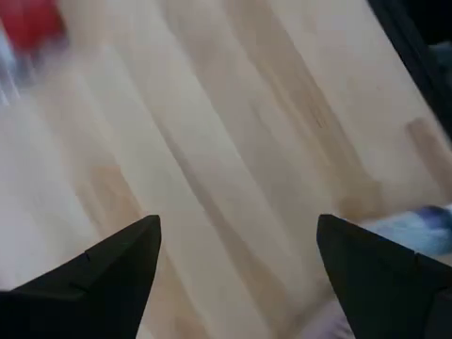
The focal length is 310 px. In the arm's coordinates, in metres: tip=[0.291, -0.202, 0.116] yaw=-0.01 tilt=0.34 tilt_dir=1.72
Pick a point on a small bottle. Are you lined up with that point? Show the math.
Small bottle: at (433, 230)
Going straight down, the gripper lands at: (236, 195)
Error right in the picture ≈ 0.126 m
Error up in the picture ≈ -0.020 m
Picture right, in the arm's axes = (cos(yaw), sin(yaw)) = (cos(-0.01), sin(-0.01)) = (1.000, -0.010)
Picture up, in the arm's axes = (-sin(yaw), cos(yaw)) = (0.010, 1.000)
Move = error right × picture right + error up × picture up = 0.126 × (1.000, -0.010) + (-0.020) × (0.010, 1.000) = (0.126, -0.021) m
Target = tip + move = (0.291, -0.202) + (0.126, -0.021) = (0.417, -0.223) m
Distance to move = √(0.126² + (-0.021)²) = 0.128 m
Lined up (within 0.02 m)? 0.128 ≥ 0.02, so no
